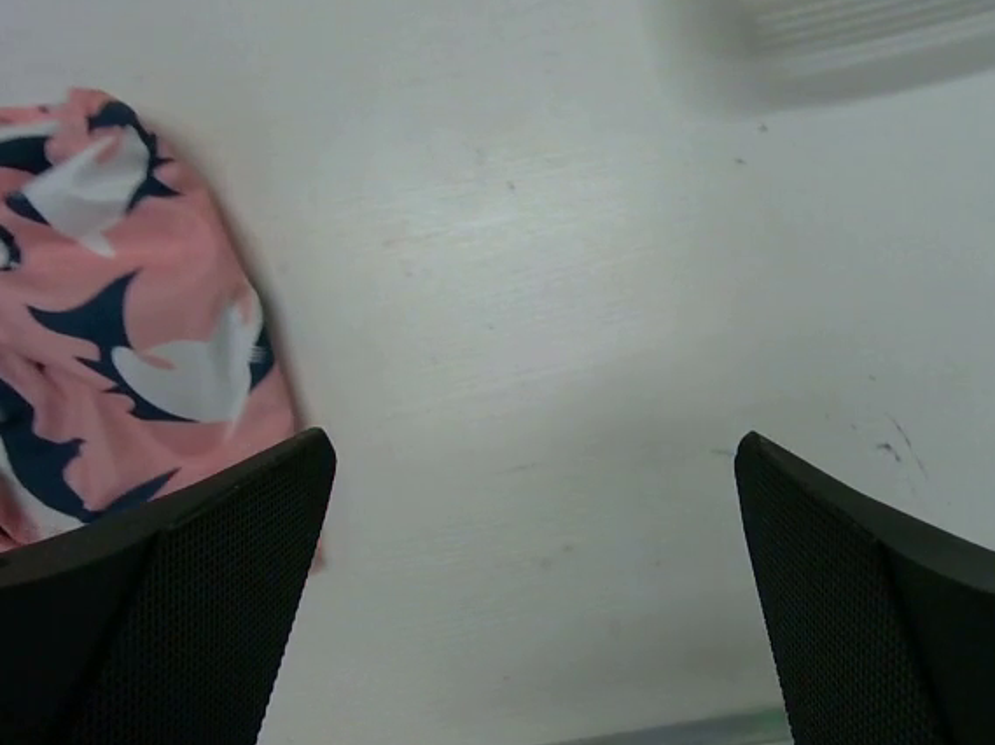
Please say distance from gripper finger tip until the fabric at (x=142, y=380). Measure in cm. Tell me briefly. 30.8 cm from the fingertips.
